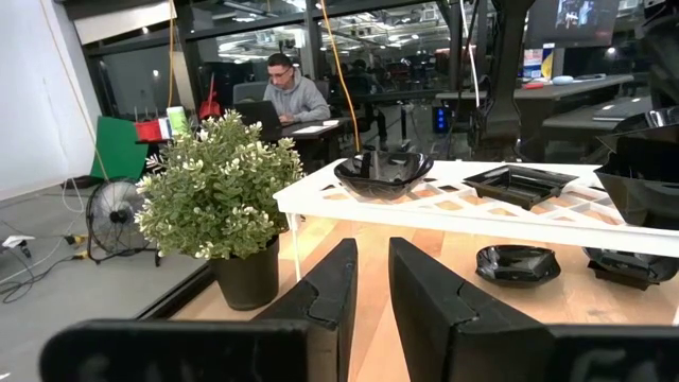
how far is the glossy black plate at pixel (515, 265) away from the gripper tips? About 13.4 inches.
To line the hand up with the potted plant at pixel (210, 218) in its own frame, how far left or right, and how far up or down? Left 5.2 inches, then down 2.8 inches.
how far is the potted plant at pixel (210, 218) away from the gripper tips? About 9.5 inches.
